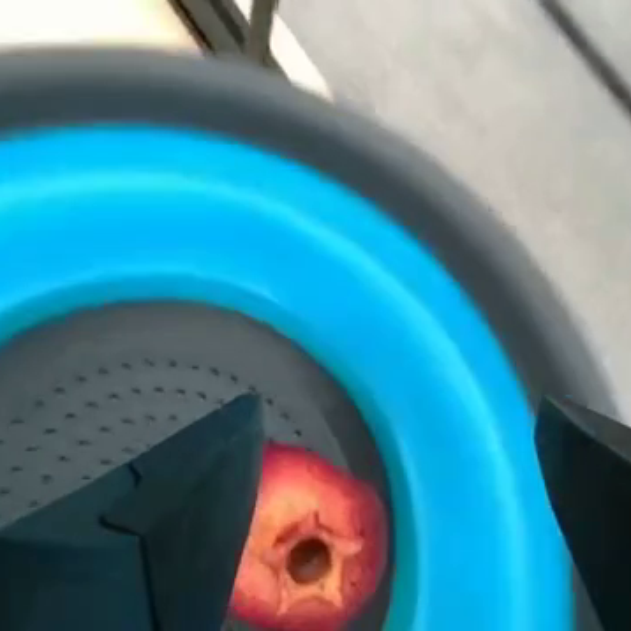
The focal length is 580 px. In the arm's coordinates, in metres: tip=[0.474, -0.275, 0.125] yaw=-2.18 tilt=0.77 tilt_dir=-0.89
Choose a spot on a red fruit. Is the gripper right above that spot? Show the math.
Red fruit: pixel (304, 540)
Where the gripper would land: (325, 462)
Error right in the picture: about -0.006 m
Error up in the picture: about -0.021 m
Picture right, in the arm's axes = (cos(yaw), sin(yaw)) = (cos(-2.18), sin(-2.18)) = (-0.572, -0.820)
Picture up, in the arm's axes = (-sin(yaw), cos(yaw)) = (0.820, -0.572)
Move = error right * picture right + error up * picture up = -0.006 * (-0.572, -0.820) + (-0.021) * (0.820, -0.572) = (-0.014, 0.017) m
Goal = tip + move = (0.474, -0.275) + (-0.014, 0.017) = (0.460, -0.258) m
Length of the move = sqrt((-0.014)^2 + 0.017^2) = 0.022 m
Lined up (within 0.02 m)? 0.022 >= 0.02, so no
